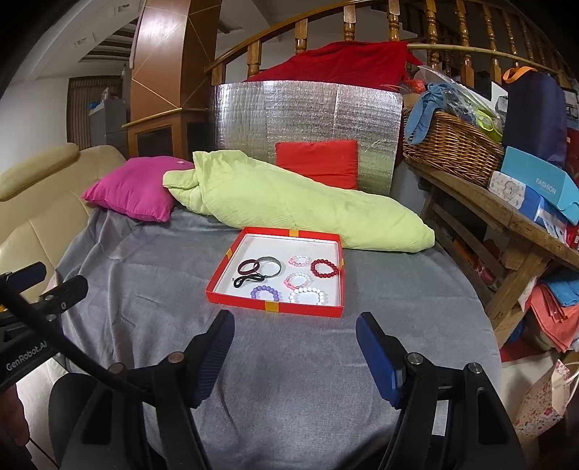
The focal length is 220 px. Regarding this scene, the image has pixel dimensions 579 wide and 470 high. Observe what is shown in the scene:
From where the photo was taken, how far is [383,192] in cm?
108.6

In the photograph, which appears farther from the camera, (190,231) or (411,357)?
(190,231)

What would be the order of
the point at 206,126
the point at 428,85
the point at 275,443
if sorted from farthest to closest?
the point at 206,126 > the point at 428,85 > the point at 275,443

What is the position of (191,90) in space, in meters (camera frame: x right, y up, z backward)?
(-0.535, 0.864, -0.841)

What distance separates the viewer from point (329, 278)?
1.598 ft

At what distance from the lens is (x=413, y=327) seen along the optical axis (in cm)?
37.7

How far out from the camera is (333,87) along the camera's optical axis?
85.3cm

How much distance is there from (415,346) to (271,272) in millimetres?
340

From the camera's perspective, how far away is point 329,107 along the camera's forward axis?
0.92m

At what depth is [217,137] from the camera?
107.4 centimetres

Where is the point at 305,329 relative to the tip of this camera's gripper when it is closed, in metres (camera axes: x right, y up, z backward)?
(0.020, -0.096, -0.246)

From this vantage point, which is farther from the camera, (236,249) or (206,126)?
(206,126)

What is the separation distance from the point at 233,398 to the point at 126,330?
10.18 inches

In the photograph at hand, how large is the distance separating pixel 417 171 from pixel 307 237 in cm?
71.1

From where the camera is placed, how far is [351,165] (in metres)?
1.00

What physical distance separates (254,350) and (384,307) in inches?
10.77

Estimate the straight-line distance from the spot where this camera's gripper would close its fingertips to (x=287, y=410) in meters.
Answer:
0.22

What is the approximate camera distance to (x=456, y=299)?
17.40 inches

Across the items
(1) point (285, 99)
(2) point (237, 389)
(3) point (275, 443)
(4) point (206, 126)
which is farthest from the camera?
(4) point (206, 126)

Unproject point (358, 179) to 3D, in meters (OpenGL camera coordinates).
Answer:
(0.341, 0.395, -1.093)

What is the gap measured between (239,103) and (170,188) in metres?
0.67

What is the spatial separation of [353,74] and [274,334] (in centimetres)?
115.9

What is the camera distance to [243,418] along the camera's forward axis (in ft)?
0.79

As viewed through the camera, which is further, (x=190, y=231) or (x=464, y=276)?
(x=190, y=231)

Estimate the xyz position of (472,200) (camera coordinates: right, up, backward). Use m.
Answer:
(0.496, 0.150, -0.455)

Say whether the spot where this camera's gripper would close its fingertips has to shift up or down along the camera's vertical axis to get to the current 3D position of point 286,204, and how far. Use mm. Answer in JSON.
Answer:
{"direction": "up", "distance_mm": 174}

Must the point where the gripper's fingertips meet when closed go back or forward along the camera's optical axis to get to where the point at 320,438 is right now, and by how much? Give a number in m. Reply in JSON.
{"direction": "forward", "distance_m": 0.092}
